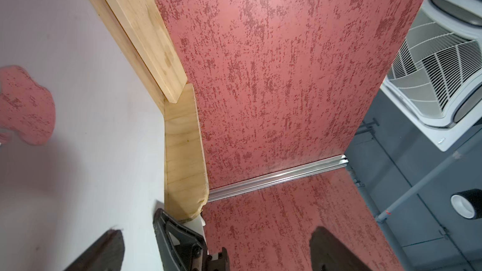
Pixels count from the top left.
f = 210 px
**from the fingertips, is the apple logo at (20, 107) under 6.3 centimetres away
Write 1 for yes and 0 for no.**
0

